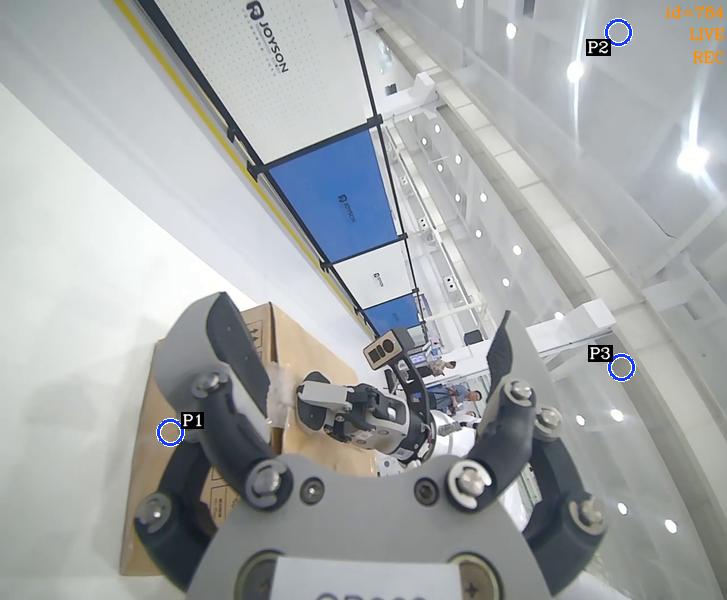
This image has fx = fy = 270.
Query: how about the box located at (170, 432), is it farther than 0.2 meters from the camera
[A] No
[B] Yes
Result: [B]
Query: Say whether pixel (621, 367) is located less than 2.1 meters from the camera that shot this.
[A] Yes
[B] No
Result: [B]
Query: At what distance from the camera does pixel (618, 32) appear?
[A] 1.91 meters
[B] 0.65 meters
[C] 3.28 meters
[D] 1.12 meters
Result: [C]
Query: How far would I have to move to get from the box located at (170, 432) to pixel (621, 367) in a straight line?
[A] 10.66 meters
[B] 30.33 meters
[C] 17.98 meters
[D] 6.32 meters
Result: [D]
